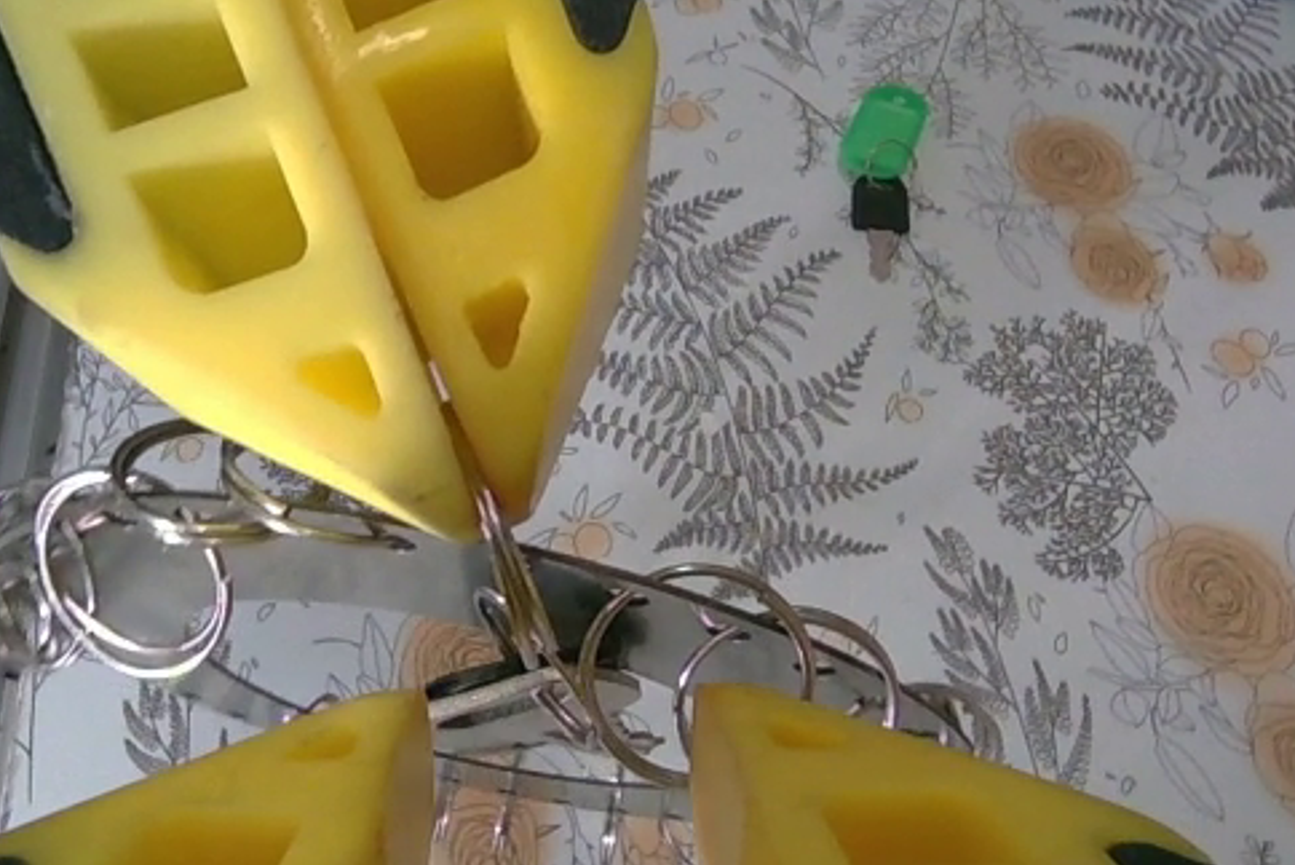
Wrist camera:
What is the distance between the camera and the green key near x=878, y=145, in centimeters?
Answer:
33.8 cm
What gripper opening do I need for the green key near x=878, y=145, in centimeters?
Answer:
2.2 cm
